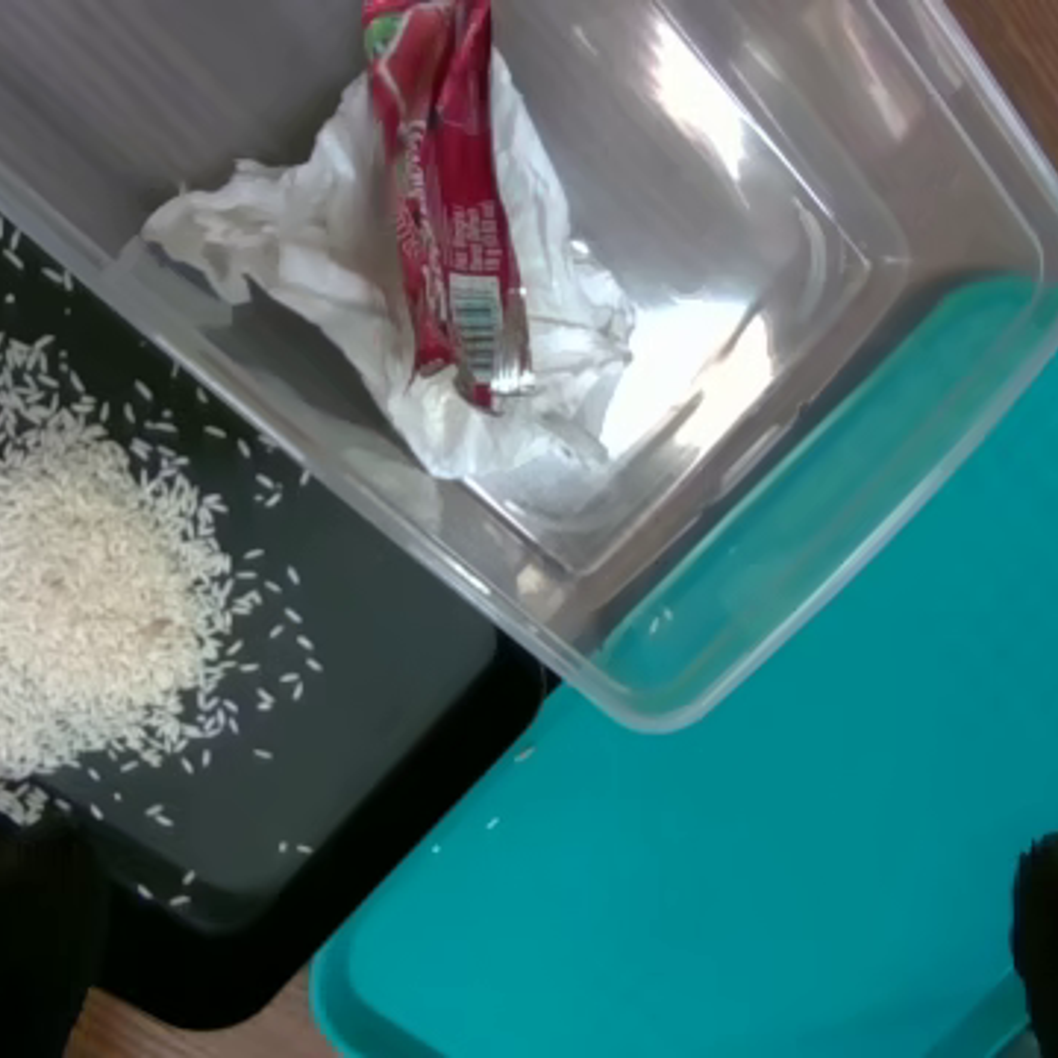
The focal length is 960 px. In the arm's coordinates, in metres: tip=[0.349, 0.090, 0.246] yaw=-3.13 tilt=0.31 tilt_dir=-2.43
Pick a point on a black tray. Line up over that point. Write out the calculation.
Black tray: at (415, 715)
Where the gripper would land: (400, 459)
Gap right in the image ≈ 0.004 m
Gap up in the image ≈ -0.102 m
Image right, in the arm's axes = (cos(yaw), sin(yaw)) = (cos(-3.13), sin(-3.13)) = (-1.000, -0.012)
Image up, in the arm's axes = (-sin(yaw), cos(yaw)) = (0.012, -1.000)
Move = gap right × image right + gap up × image up = 0.004 × (-1.000, -0.012) + (-0.102) × (0.012, -1.000) = (-0.005, 0.102) m
Target = tip + move = (0.349, 0.090) + (-0.005, 0.102) = (0.344, 0.192) m
Length of the move = √((-0.005)² + 0.102²) = 0.102 m
Lined up to begin with (within 0.02 m)? 0.102 ≥ 0.02, so no
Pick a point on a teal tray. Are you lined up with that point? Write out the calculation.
Teal tray: at (721, 886)
Where the gripper would land: (400, 459)
Gap right in the image ≈ 0.132 m
Gap up in the image ≈ -0.196 m
Image right, in the arm's axes = (cos(yaw), sin(yaw)) = (cos(-3.13), sin(-3.13)) = (-1.000, -0.012)
Image up, in the arm's axes = (-sin(yaw), cos(yaw)) = (0.012, -1.000)
Move = gap right × image right + gap up × image up = 0.132 × (-1.000, -0.012) + (-0.196) × (0.012, -1.000) = (-0.134, 0.194) m
Target = tip + move = (0.349, 0.090) + (-0.134, 0.194) = (0.215, 0.284) m
Length of the move = √((-0.134)² + 0.194²) = 0.236 m
Lined up (within 0.02 m)? 0.236 ≥ 0.02, so no
